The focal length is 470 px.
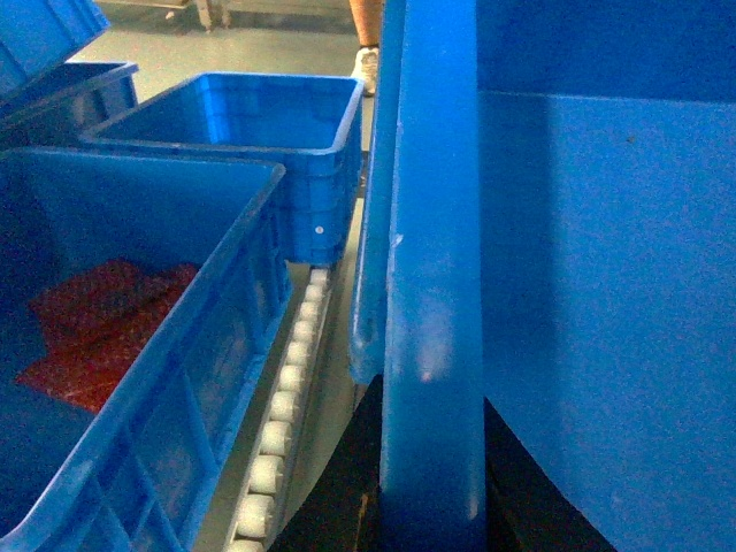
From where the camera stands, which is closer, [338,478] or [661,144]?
[338,478]

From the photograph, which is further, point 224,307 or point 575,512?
point 224,307

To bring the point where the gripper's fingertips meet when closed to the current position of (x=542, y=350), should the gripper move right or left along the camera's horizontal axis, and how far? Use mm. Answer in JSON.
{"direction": "right", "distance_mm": 75}

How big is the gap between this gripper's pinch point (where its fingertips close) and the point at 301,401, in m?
0.400

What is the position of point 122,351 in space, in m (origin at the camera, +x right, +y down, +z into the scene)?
(-0.255, 0.065, 0.460)

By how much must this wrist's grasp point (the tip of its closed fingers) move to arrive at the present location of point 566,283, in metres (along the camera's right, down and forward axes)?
(0.094, -0.024, 0.154)

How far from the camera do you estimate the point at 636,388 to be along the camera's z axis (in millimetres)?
233

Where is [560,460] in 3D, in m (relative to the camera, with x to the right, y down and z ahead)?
(0.084, 0.081, 0.215)

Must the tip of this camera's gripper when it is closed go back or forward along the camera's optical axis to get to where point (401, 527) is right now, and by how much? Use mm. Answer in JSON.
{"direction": "back", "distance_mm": 34}

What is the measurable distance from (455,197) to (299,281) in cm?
57.0

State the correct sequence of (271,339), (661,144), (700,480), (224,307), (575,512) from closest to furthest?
(575,512)
(700,480)
(661,144)
(224,307)
(271,339)

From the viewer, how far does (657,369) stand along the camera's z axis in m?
0.237

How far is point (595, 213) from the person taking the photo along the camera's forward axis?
268 mm

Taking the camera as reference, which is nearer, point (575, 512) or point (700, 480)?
point (575, 512)

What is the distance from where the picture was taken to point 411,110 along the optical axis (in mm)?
92

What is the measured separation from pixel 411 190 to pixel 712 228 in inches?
10.31

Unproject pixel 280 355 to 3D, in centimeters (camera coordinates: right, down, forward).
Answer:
(-11.2, 7.9, 52.5)

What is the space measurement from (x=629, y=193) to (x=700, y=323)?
8.3 centimetres

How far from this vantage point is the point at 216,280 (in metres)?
0.351

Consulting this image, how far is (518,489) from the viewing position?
0.222 ft

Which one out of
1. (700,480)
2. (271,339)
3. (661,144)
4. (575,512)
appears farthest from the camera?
(271,339)

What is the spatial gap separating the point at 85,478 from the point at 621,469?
249 mm

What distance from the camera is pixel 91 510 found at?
0.221 m

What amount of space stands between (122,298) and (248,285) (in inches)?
7.36

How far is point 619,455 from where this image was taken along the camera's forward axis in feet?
0.716

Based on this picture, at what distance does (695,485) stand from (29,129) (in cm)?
83.4

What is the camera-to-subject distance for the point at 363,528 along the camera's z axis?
64 mm
